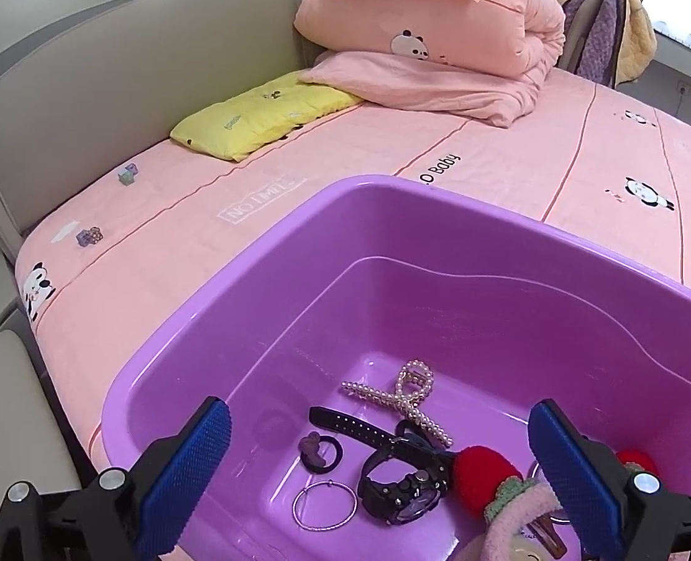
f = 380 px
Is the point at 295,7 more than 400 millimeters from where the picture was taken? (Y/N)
Y.
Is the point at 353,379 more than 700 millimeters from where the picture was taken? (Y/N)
N.
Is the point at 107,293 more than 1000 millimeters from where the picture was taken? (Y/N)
N.
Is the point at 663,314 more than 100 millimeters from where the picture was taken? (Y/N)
Y.
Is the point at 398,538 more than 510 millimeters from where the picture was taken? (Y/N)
N.
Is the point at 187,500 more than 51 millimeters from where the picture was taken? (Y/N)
Y.
